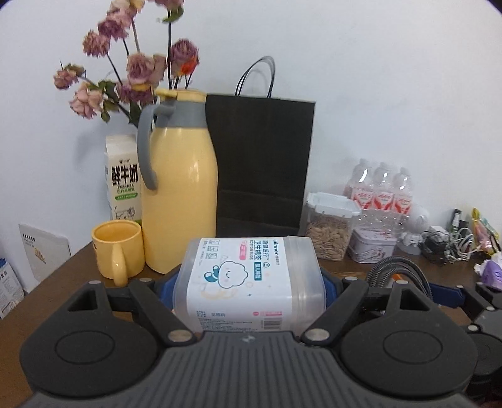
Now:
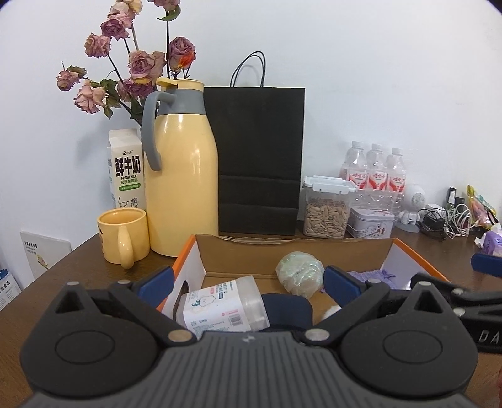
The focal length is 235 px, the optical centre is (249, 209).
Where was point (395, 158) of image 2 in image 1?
[403, 177]
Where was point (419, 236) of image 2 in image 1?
[420, 259]
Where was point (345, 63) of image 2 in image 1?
[359, 75]
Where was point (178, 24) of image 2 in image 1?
[185, 23]
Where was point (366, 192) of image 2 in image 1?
[370, 212]
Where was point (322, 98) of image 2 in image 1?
[331, 110]
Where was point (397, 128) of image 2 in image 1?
[407, 146]
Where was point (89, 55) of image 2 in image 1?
[88, 53]
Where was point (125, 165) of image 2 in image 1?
[121, 174]
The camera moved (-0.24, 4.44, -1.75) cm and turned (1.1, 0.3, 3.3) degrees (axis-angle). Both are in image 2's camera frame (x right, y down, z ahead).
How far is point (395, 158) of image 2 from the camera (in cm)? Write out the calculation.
In image 1: (403, 177)
Lens distortion: too large to triangulate
Depth ≈ 53.9 cm
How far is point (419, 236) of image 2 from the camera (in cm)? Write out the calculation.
In image 1: (420, 259)
Lens distortion: too large to triangulate
Depth ≈ 52.0 cm
